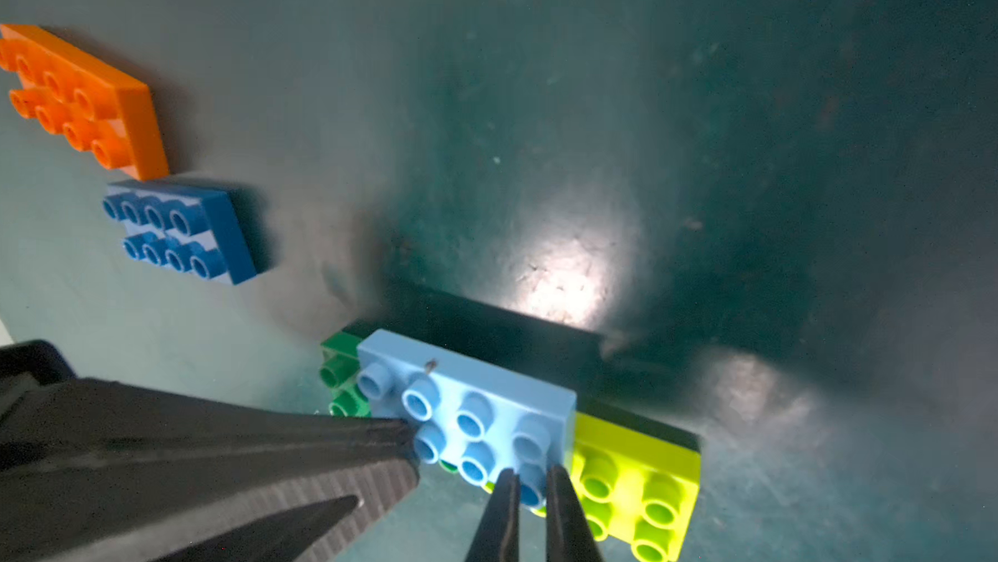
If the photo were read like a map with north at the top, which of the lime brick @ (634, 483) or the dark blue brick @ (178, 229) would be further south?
the lime brick
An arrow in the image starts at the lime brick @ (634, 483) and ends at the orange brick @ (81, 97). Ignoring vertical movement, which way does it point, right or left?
left
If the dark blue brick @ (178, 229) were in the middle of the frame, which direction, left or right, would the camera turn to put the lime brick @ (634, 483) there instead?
right
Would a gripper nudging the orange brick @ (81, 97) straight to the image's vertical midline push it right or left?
right
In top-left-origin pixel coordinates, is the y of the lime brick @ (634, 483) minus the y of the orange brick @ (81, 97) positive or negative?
positive
